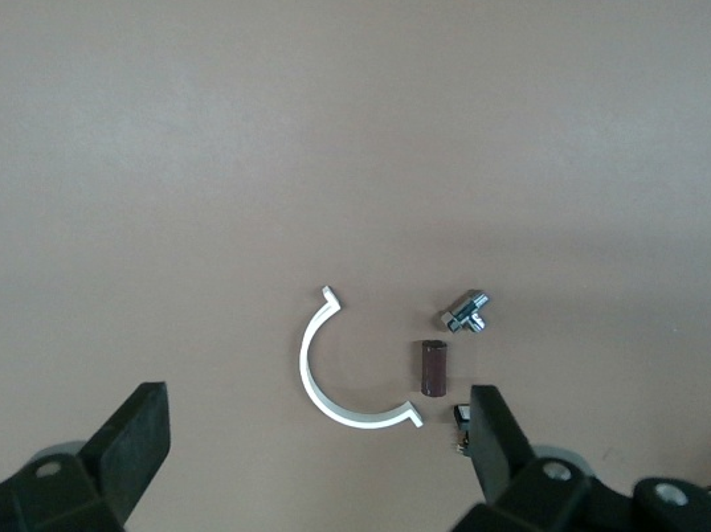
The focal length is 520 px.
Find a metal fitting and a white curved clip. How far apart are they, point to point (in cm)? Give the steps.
Metal fitting: at (462, 314), depth ≈ 60.0 cm
White curved clip: at (360, 420), depth ≈ 61.4 cm
Offset in the image plane ≈ 17.6 cm
Depth offset = 61.4 - 60.0 = 1.4 cm
Total distance = √(offset in the image plane² + depth offset²) = √(17.6² + 1.4²) = 17.7 cm
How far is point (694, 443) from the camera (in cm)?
63.9
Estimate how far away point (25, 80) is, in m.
0.586
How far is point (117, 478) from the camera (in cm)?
12.0
